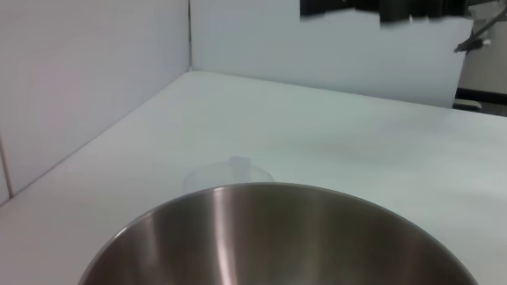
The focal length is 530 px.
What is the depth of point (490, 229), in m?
0.506
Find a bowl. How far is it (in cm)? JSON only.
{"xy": [235, 252], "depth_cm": 38.1}
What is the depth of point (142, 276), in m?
0.337
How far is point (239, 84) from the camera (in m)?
0.800
